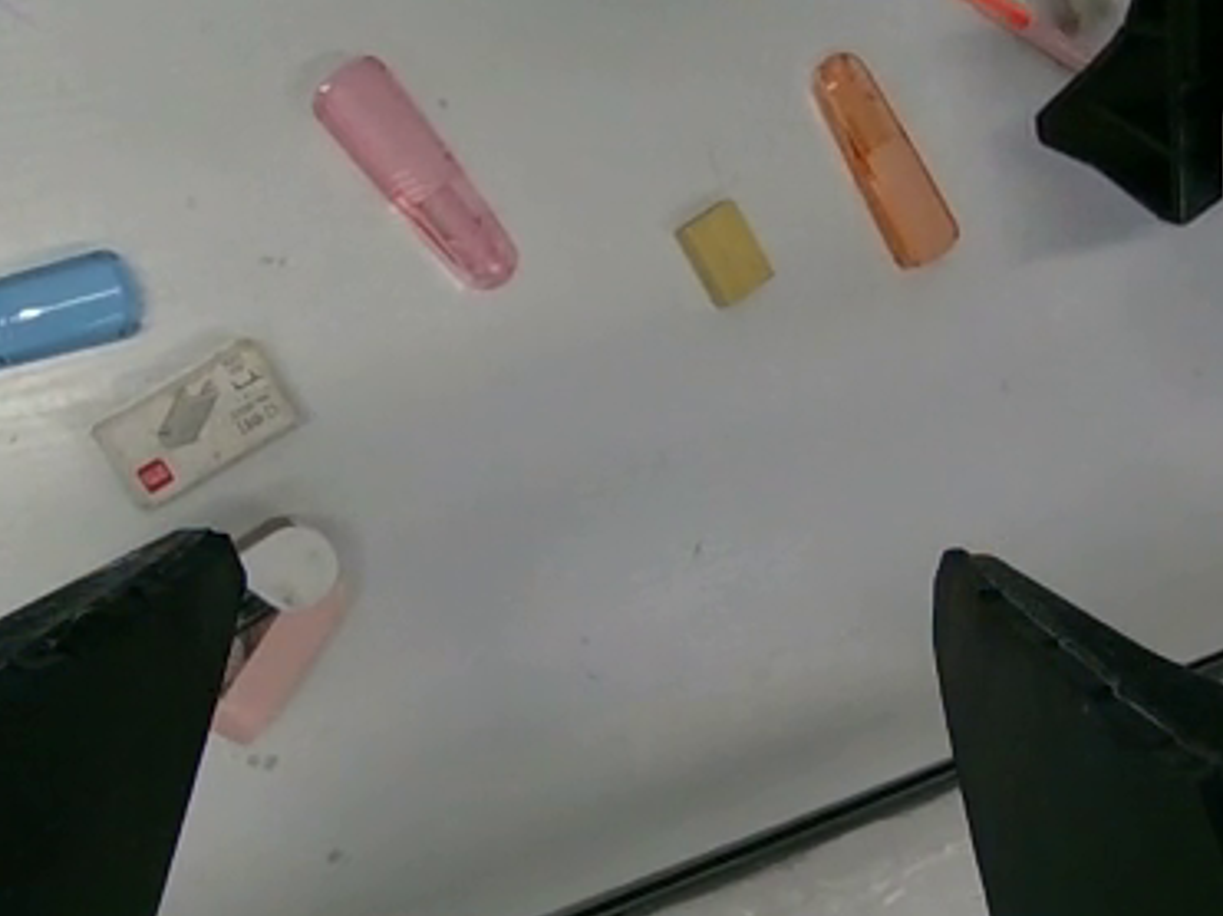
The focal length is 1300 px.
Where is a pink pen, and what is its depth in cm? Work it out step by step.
Position in the image: (360, 100)
Endpoints: (337, 73), (504, 281)
Apparent size = √((504 − 337)² + (281 − 73)²) = 267 px
True size ≈ 8.5 cm
Depth = focal length × true size / apparent size = 1300 × 8.5 / 267 = 41.4 cm
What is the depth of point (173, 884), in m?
0.406
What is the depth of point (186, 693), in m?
0.136
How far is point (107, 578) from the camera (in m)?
0.126
